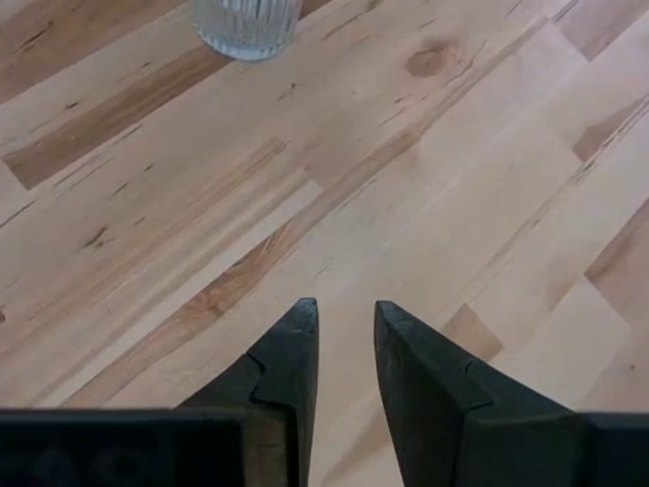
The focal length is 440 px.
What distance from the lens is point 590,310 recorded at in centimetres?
25.3

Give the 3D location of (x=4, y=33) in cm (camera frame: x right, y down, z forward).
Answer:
(-16.1, -10.6, 21.4)

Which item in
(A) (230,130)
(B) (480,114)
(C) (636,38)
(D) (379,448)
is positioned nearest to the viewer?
(D) (379,448)

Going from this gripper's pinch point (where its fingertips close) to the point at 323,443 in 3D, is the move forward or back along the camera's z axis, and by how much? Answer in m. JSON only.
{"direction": "forward", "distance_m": 0.095}

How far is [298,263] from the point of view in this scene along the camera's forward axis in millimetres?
221

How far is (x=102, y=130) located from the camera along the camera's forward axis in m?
0.214

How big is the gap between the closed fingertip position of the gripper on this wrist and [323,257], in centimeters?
11.6

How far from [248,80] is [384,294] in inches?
5.39

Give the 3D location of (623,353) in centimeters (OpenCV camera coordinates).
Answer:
(17.0, 6.3, 25.1)

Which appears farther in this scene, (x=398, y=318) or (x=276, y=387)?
(x=398, y=318)

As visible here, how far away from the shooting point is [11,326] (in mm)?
185

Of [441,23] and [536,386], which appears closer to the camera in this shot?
[536,386]

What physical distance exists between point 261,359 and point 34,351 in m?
0.164

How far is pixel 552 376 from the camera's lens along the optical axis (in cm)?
23.8

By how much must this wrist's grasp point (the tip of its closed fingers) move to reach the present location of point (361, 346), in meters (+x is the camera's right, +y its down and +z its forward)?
(0.012, 0.032, 0.109)

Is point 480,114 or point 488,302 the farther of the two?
point 480,114

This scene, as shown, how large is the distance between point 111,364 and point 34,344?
3.4 centimetres

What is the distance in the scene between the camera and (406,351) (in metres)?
0.081

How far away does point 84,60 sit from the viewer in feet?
0.724

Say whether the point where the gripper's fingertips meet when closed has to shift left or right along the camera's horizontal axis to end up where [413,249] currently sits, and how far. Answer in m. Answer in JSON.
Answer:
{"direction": "right", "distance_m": 0.041}

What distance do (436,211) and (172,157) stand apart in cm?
14.4

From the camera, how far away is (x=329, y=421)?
0.207 m

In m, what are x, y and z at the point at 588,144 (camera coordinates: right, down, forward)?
(0.168, -0.063, 0.282)

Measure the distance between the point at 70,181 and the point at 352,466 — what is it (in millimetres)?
190

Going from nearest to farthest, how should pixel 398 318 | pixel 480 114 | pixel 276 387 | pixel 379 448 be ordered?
pixel 276 387
pixel 398 318
pixel 379 448
pixel 480 114

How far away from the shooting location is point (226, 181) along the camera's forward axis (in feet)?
0.731

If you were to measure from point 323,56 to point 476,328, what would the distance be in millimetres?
174
